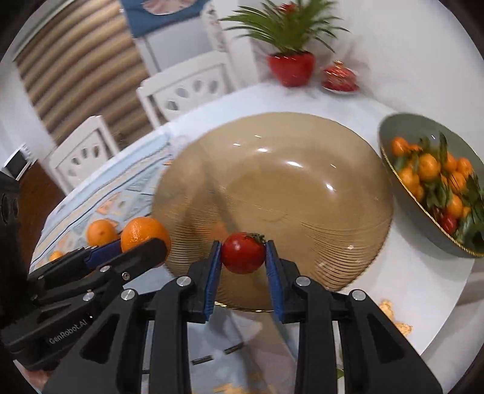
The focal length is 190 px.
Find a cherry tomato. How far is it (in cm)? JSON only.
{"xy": [242, 253], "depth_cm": 10.9}
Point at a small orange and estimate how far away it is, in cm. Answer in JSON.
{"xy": [142, 229], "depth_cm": 12.4}
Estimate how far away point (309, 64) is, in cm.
42.9
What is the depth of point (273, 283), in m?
0.085
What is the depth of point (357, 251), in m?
0.150
